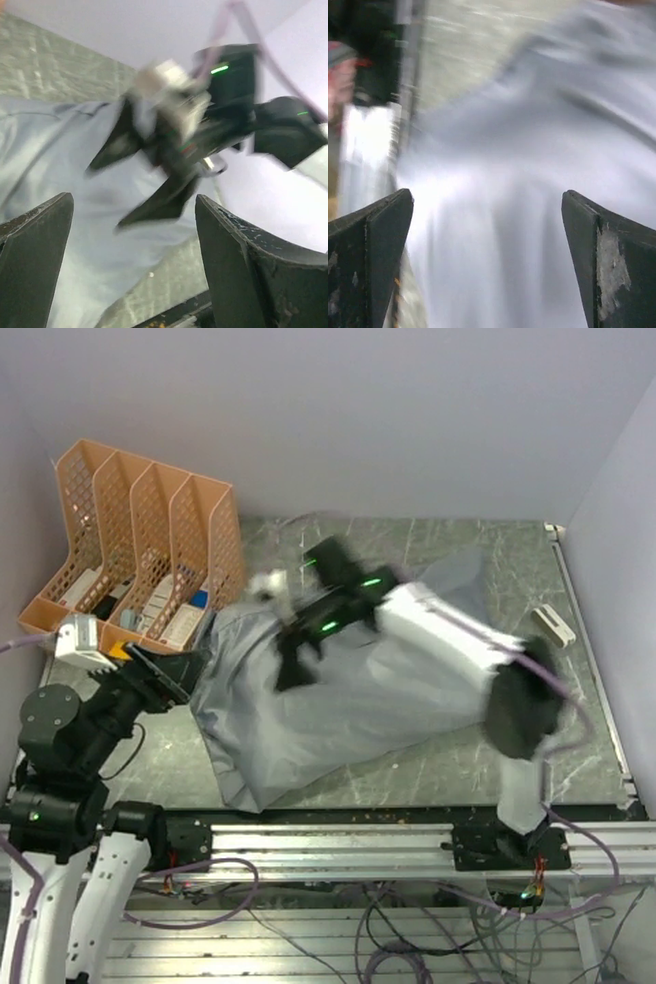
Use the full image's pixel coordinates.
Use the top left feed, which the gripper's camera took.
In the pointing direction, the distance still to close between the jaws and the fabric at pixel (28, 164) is 15 cm.
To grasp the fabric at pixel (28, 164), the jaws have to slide left.
